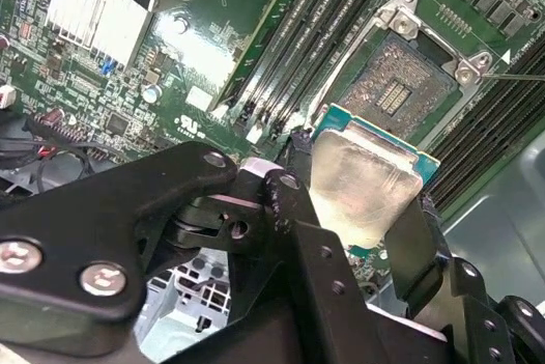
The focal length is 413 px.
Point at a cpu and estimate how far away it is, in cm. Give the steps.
Pixel: (364, 191)
Edges: (310, 155), (403, 210)
Size in the image = √((403 - 310)² + (210 - 155)²) = 108 px
Physical size ≈ 4.0 cm
Depth = focal length · physical size / size in the image = 413 · 4.0 / 108 = 15.3 cm
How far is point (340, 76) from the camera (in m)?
0.237
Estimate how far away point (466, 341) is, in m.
0.085
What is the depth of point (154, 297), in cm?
29.3
